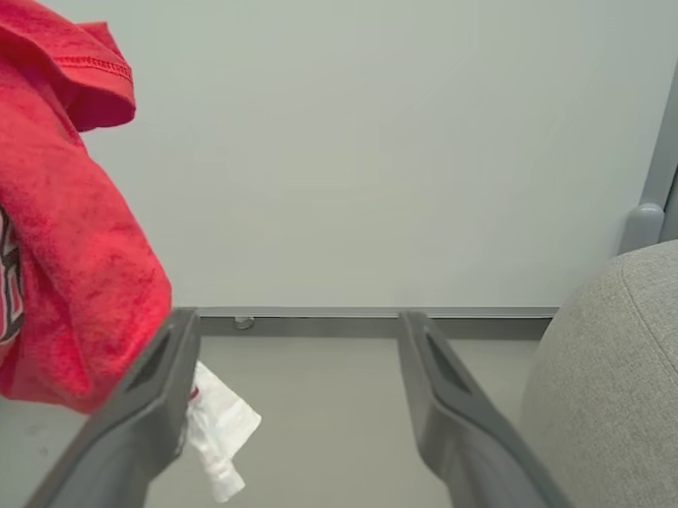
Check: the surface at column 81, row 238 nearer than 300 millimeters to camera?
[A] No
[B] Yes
B

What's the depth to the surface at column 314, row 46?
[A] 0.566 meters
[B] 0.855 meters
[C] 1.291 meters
A

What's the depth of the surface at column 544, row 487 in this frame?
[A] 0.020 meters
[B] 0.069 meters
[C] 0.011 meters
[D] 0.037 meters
B

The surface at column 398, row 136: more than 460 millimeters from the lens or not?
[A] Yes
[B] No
A

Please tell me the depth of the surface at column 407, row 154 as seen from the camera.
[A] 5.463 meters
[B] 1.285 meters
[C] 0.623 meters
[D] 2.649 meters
C

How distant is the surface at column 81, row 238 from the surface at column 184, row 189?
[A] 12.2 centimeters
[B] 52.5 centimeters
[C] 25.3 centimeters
B

